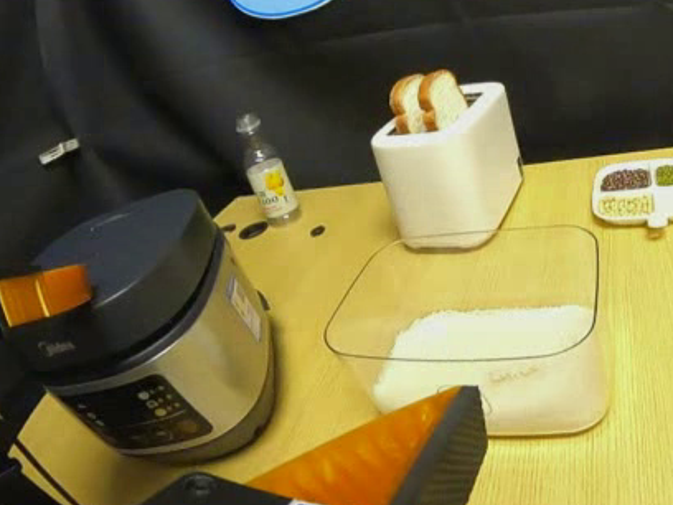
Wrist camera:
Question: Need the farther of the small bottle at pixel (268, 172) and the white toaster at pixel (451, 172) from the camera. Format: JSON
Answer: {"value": "small bottle"}

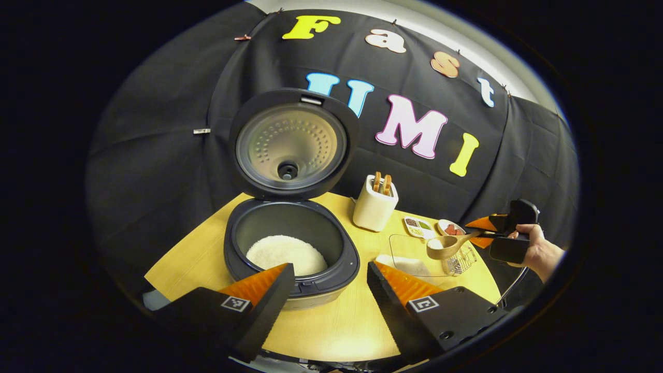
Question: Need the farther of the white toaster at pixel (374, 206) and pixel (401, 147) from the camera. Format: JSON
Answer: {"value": "pixel (401, 147)"}

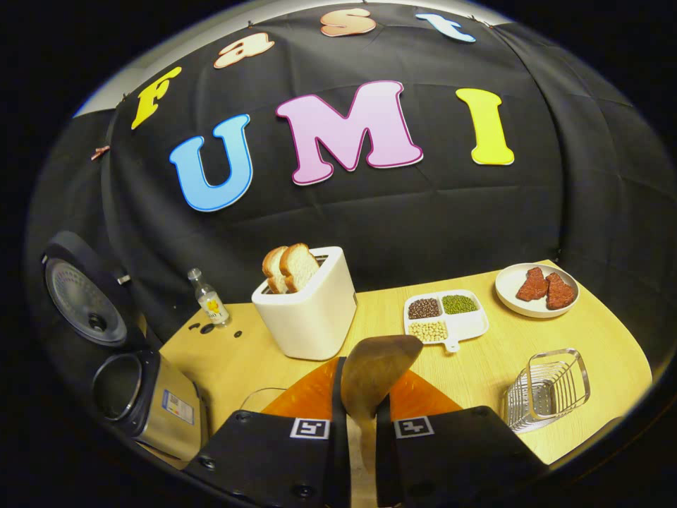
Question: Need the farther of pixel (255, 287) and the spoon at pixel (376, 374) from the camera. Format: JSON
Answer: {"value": "pixel (255, 287)"}

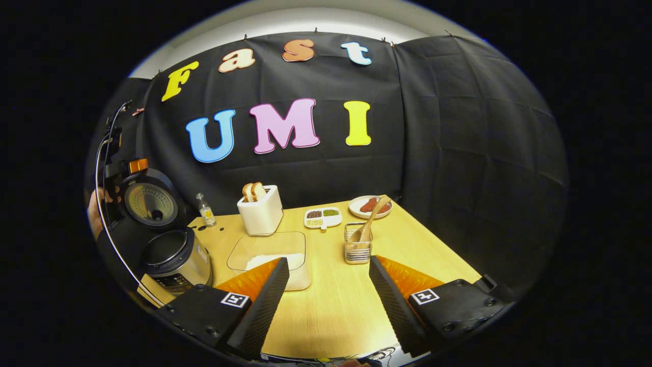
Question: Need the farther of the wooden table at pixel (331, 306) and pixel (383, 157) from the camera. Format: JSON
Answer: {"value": "pixel (383, 157)"}

